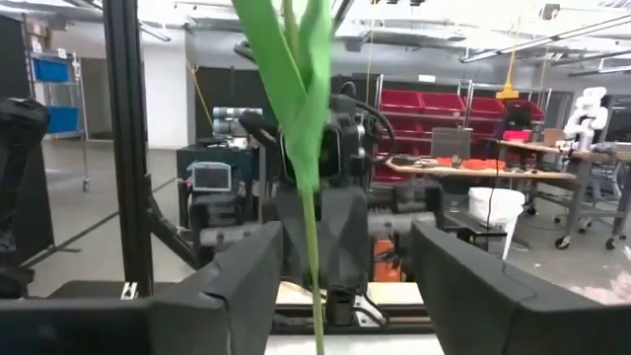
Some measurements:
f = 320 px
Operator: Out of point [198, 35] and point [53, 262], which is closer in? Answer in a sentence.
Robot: In the depth comparison of point [198, 35] and point [53, 262], the closer one is point [53, 262].
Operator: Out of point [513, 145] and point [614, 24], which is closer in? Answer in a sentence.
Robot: In the depth comparison of point [513, 145] and point [614, 24], the closer one is point [513, 145].
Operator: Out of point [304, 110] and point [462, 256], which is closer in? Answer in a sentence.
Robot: In the depth comparison of point [304, 110] and point [462, 256], the closer one is point [462, 256].
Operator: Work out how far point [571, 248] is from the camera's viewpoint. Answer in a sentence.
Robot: Measured from the camera, point [571, 248] is 10.3 feet away.
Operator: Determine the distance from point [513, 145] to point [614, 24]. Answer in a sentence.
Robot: A string stretched from point [513, 145] to point [614, 24] would measure 8.2 feet.
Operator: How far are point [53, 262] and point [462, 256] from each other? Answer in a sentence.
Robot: The distance from point [53, 262] to point [462, 256] is 10.5 feet.
